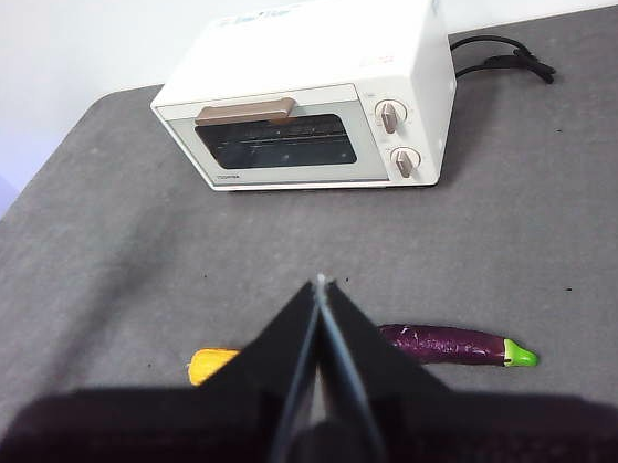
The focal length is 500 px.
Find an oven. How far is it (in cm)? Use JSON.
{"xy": [315, 98], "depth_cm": 57.7}
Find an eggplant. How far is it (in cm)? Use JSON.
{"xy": [453, 345], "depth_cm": 48.8}
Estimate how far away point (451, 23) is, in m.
0.90
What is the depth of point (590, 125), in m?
0.66
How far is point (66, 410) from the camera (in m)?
0.05
